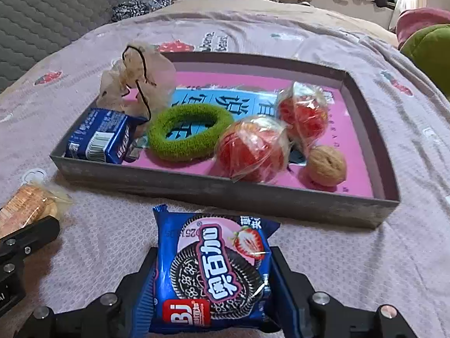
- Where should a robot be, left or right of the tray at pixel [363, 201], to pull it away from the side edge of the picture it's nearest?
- left
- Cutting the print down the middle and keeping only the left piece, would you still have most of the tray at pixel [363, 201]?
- no
